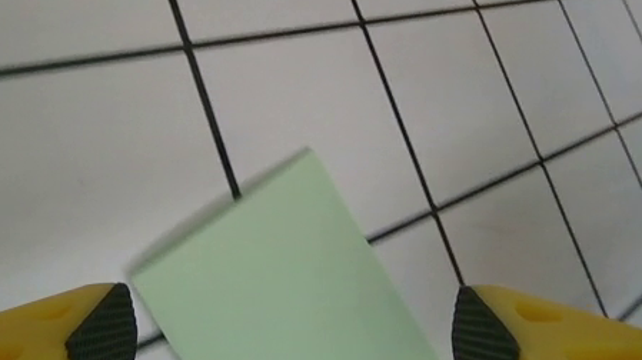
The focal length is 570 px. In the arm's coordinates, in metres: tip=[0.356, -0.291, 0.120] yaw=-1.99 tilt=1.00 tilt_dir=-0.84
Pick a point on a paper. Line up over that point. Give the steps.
Paper: pixel (286, 323)
Going straight down, the gripper lands at: (103, 329)
Error right in the picture ≈ 0.069 m
Error up in the picture ≈ 0.003 m
Picture right, in the arm's axes = (cos(yaw), sin(yaw)) = (cos(-1.99), sin(-1.99)) = (-0.407, -0.913)
Picture up, in the arm's axes = (-sin(yaw), cos(yaw)) = (0.913, -0.407)
Move = error right × picture right + error up × picture up = 0.069 × (-0.407, -0.913) + 0.003 × (0.913, -0.407) = (-0.025, -0.064) m
Target = tip + move = (0.356, -0.291) + (-0.025, -0.064) = (0.331, -0.355) m
Length of the move = √((-0.025)² + (-0.064)²) = 0.069 m
Lined up before the move (within 0.02 m)? 0.069 ≥ 0.02, so no
